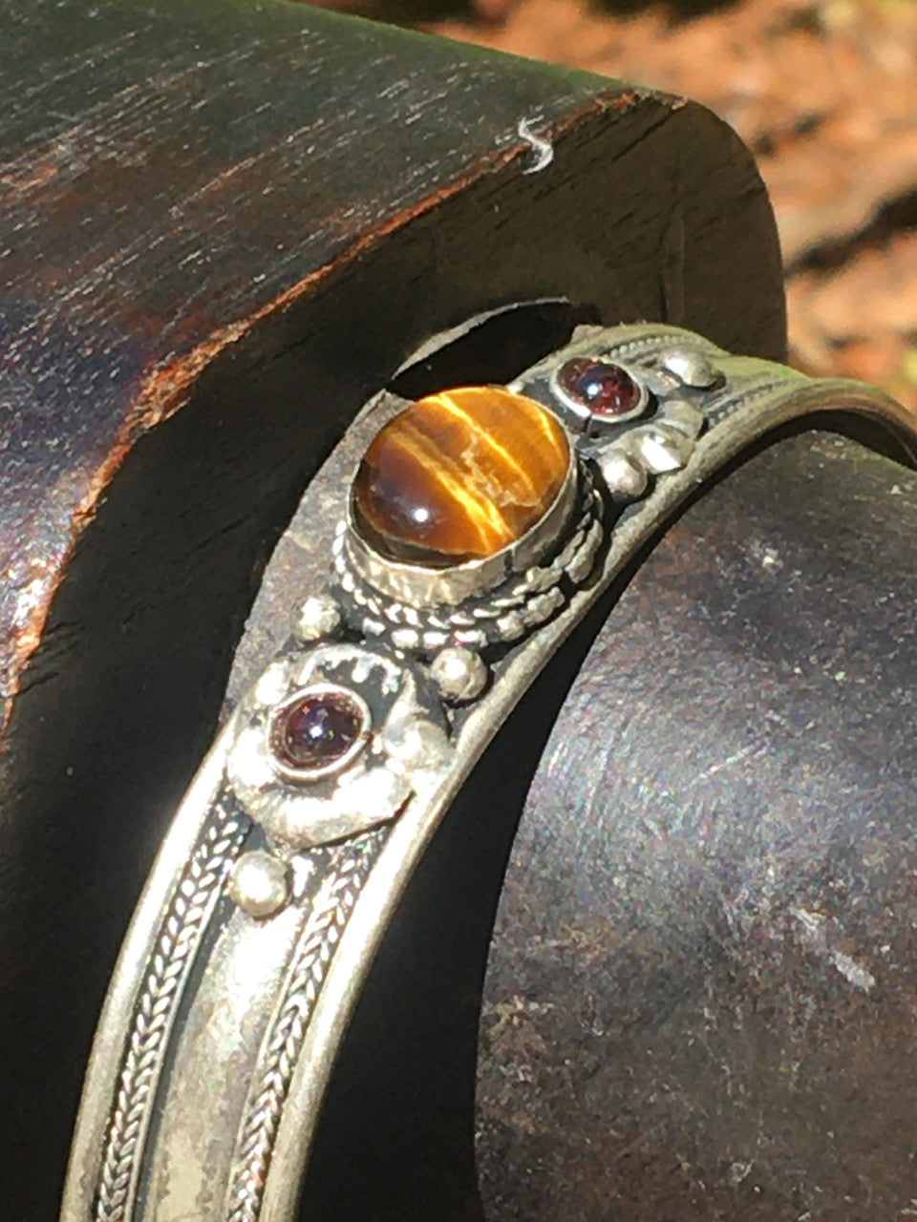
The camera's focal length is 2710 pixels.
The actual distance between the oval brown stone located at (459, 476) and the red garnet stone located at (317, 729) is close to 1.3 cm.
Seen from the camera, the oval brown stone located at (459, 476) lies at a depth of 12.6 cm.
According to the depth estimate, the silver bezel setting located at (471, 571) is 12.5 cm from the camera.
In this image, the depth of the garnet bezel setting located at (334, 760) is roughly 12.4 cm.
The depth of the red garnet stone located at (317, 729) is 12.4 cm.
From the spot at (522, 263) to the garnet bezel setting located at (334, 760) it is 3.1 cm.
